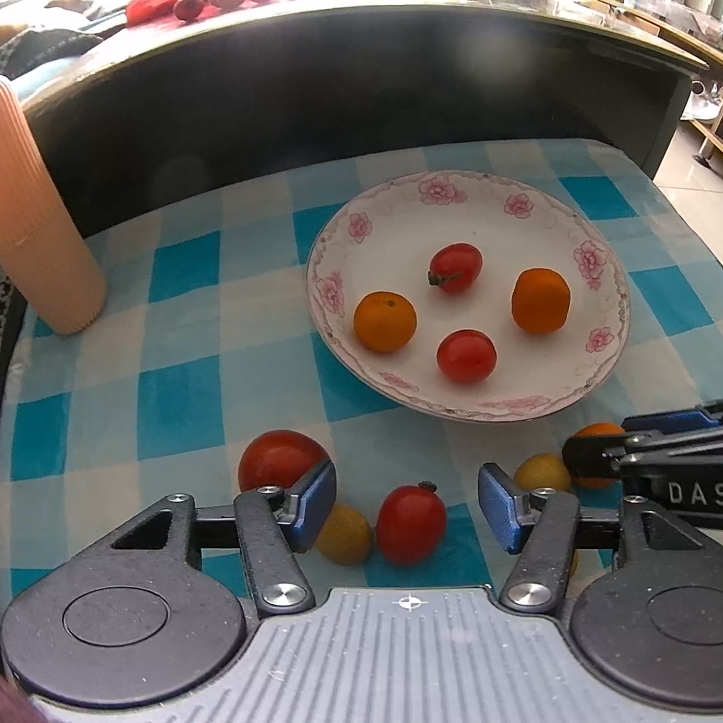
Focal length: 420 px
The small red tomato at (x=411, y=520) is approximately 3.0 centimeters in width.
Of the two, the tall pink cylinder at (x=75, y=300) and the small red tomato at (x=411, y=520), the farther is the tall pink cylinder.
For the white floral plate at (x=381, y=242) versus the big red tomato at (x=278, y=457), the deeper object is the white floral plate.
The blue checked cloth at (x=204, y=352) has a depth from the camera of 22.6 centimeters.
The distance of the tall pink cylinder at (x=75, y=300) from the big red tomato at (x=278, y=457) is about 19.8 centimeters.
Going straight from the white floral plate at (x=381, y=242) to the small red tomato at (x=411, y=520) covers 17.2 centimeters.
